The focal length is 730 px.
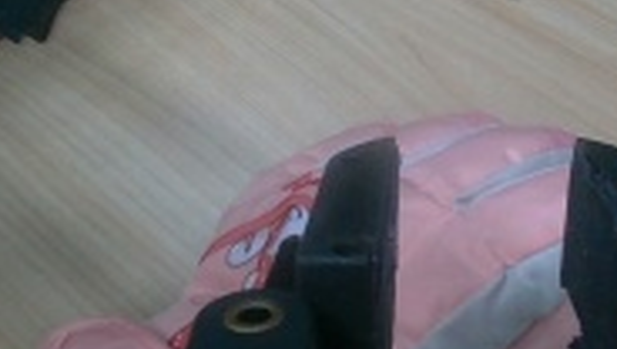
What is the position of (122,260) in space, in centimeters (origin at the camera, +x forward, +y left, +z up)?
(27.0, 6.4, -3.0)

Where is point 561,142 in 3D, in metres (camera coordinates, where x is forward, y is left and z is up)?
(0.188, -0.068, 0.009)

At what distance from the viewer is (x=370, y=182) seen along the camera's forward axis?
0.090m

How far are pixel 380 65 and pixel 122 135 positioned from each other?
11.1 cm

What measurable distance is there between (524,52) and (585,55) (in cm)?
2.8

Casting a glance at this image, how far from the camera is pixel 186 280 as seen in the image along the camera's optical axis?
0.263m

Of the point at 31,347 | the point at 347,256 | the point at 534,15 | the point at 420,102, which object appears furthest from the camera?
the point at 534,15

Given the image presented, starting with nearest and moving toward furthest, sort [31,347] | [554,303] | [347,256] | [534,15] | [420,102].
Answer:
[347,256] → [554,303] → [31,347] → [420,102] → [534,15]

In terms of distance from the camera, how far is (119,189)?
0.947 feet

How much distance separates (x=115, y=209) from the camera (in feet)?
0.929

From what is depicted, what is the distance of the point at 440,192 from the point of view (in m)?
0.176

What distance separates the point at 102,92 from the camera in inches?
12.57

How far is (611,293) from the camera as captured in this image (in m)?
0.080

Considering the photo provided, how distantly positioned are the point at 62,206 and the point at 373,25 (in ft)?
0.503

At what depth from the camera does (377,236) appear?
0.078m

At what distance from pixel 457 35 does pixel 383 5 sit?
0.039m

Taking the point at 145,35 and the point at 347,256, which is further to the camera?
the point at 145,35

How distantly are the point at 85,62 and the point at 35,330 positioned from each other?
12.5 cm

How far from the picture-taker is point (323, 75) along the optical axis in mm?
319

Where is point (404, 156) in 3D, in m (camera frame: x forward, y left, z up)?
(0.192, -0.026, 0.005)

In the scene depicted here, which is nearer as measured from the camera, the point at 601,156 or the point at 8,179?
the point at 601,156

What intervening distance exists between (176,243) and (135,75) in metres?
0.089

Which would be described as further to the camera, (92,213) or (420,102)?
(420,102)
